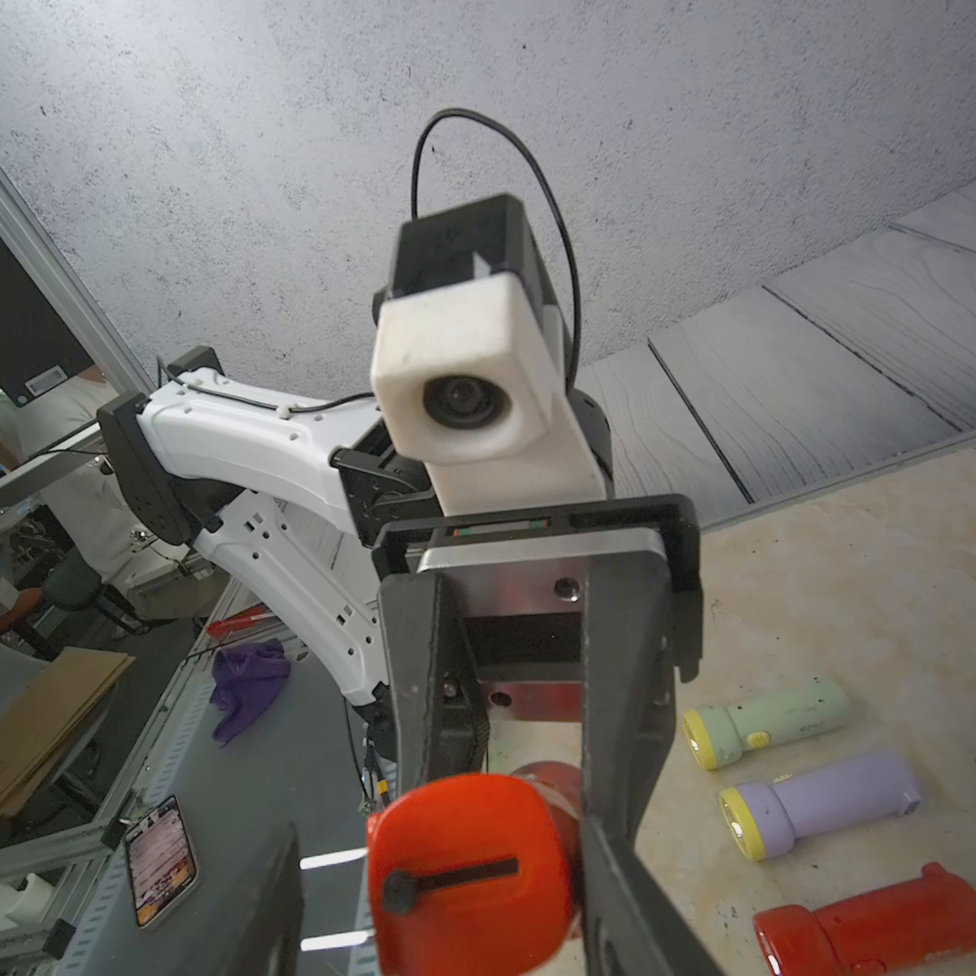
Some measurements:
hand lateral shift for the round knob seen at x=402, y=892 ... Left: 0.8 cm.
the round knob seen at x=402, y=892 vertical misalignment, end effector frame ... Down: 0.7 cm.
